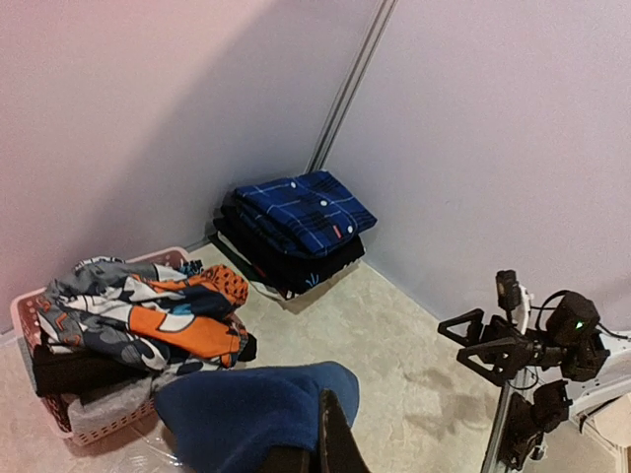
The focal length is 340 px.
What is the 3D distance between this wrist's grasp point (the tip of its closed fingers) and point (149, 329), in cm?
27.9

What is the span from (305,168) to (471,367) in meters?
0.627

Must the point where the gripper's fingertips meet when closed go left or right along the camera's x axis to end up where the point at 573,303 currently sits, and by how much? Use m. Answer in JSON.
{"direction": "right", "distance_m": 0.365}

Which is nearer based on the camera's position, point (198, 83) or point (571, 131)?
point (198, 83)

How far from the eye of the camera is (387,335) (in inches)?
25.77

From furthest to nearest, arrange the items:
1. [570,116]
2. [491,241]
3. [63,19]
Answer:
[491,241] > [570,116] > [63,19]

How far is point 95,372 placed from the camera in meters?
0.268

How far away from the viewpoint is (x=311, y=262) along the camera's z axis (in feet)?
1.951

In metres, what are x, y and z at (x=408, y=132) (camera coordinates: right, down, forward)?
(0.217, -0.225, 0.719)

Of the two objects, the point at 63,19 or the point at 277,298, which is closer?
the point at 63,19

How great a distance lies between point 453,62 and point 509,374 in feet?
1.963

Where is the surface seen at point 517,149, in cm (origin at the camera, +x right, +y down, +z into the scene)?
(41.8, -16.9, 58.7)

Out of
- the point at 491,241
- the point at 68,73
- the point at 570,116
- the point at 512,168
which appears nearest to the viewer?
the point at 68,73

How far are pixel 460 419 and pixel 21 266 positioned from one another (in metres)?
0.779

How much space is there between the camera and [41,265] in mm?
365

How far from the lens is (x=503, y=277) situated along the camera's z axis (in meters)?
0.411

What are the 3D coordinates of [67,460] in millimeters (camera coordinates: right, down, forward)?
(-306, 286, 271)

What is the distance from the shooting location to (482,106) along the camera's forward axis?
0.603 metres

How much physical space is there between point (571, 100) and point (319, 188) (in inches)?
22.95

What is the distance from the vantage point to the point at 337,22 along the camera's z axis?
22.33 inches

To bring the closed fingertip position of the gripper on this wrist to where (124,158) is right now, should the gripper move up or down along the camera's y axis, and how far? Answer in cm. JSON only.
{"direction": "up", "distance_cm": 15.3}

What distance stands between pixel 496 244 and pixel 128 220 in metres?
0.731

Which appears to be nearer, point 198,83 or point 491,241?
point 198,83

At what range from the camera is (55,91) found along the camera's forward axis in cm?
26.5

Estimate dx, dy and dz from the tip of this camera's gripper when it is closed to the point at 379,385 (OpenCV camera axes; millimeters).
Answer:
(118, 224, 458)

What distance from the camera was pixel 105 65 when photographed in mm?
297

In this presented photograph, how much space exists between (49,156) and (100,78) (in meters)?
0.109
